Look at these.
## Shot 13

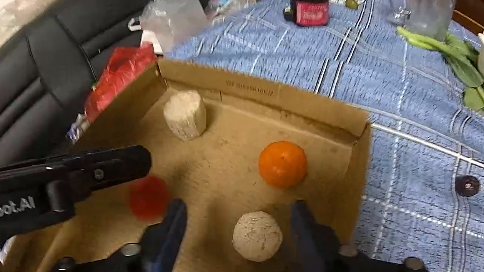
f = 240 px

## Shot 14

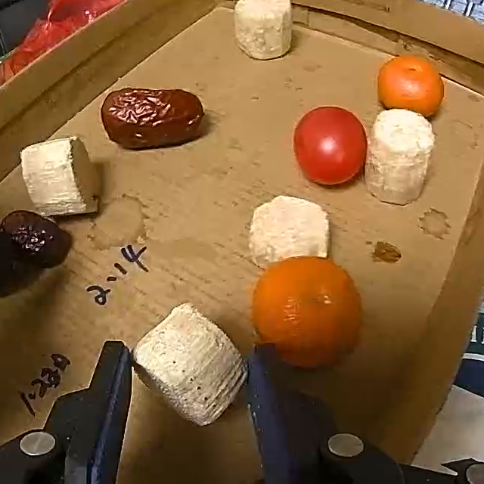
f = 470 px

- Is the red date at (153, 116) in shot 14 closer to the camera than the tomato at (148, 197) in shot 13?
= no
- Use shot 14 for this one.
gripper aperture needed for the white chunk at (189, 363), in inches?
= 1.2
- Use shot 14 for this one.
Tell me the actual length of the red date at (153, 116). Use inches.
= 1.8
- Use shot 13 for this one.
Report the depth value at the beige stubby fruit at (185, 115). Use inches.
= 7.0
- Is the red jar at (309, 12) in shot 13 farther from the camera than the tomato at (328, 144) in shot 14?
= yes
